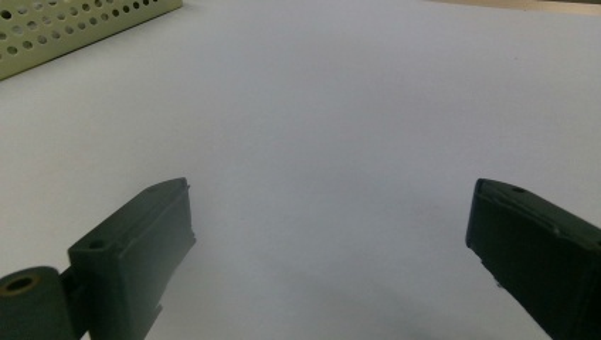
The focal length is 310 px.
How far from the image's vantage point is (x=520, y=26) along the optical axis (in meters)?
0.295

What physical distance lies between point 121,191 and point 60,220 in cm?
3.5

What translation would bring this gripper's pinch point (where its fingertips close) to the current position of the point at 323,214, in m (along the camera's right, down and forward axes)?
(0.004, 0.017, 0.052)

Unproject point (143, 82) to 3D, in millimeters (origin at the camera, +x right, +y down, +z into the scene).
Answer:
(-147, -82, 290)

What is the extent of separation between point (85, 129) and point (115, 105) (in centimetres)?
3.4

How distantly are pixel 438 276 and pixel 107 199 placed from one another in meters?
0.190

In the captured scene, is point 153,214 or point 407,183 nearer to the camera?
point 153,214

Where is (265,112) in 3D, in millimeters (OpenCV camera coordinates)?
(-26, -43, 234)

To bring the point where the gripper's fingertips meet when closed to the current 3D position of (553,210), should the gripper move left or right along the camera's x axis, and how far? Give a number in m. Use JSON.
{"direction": "right", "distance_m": 0.050}

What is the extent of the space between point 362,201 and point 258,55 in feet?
0.668

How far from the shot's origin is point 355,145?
0.654ft

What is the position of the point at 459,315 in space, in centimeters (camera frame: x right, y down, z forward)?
(6.5, 5.9, 12.4)

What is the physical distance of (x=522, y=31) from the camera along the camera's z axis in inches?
11.24

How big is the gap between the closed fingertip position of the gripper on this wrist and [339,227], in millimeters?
52

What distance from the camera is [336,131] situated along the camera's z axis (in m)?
0.211

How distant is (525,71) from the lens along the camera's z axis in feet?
0.784

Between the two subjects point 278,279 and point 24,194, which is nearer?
point 278,279

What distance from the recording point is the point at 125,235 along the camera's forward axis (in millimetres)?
63

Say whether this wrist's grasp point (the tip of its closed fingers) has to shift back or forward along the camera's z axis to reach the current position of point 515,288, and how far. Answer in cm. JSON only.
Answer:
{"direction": "back", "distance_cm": 3.5}

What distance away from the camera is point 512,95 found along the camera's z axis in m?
0.220

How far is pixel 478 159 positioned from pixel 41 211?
264mm

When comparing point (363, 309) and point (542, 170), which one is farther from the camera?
point (542, 170)

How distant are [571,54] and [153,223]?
32.9 centimetres

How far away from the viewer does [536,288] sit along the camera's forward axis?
0.071 m

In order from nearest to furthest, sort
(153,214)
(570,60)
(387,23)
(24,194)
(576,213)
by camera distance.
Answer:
(153,214)
(576,213)
(24,194)
(570,60)
(387,23)

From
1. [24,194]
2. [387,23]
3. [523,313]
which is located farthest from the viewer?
[387,23]

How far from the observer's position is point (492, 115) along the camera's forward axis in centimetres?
20.6
